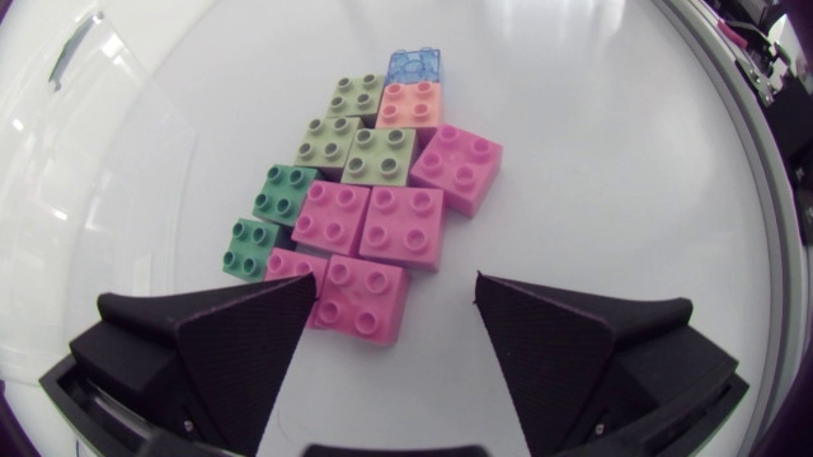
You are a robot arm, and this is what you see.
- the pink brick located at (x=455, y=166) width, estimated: 3.2 cm.
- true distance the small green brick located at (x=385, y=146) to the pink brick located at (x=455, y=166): 3.5 cm.
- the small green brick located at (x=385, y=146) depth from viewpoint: 13.4 cm.
